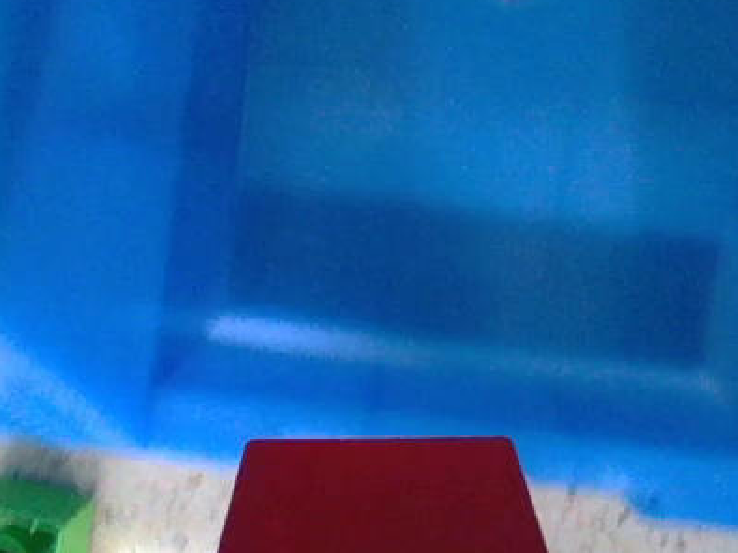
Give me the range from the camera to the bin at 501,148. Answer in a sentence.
Looking through the camera, the bin at 501,148 is about 185 mm away.
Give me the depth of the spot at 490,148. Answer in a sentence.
The scene depth at the spot at 490,148 is 185 mm.
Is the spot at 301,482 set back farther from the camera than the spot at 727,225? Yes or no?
No.
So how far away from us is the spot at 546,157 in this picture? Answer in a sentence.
The spot at 546,157 is at a depth of 185 mm.
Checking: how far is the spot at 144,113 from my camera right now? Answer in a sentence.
The camera sees the spot at 144,113 at a depth of 123 mm.
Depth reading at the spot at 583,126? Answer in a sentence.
From where the picture was taken, the spot at 583,126 is about 183 mm away.
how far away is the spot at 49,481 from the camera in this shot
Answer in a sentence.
The range from the camera to the spot at 49,481 is 205 mm.
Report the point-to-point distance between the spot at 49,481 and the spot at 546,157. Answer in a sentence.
Measured in 3D, the distance from the spot at 49,481 to the spot at 546,157 is 163 mm.
